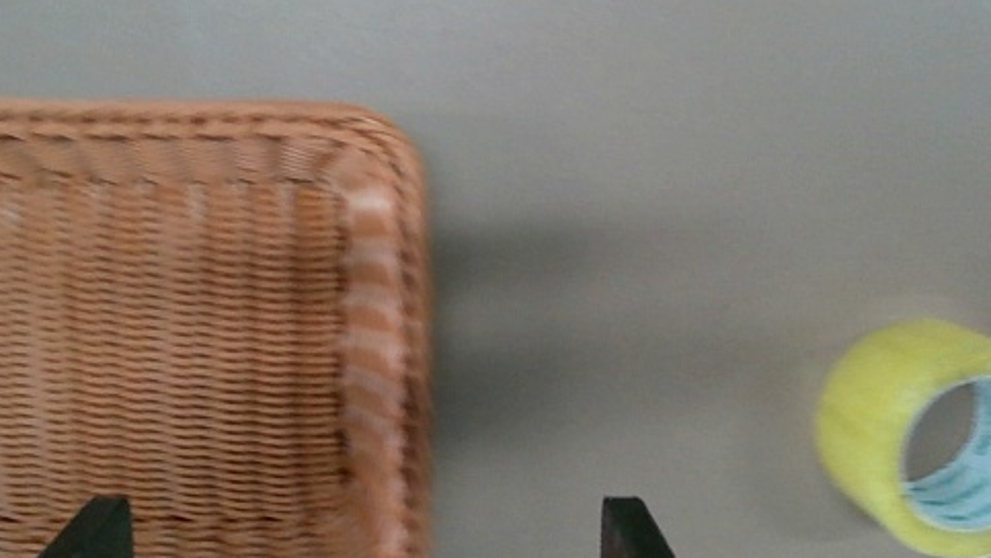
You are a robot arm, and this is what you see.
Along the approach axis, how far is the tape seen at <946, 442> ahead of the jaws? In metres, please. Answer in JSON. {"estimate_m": 0.262}
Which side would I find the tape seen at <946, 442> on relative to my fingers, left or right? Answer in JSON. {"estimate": "right"}
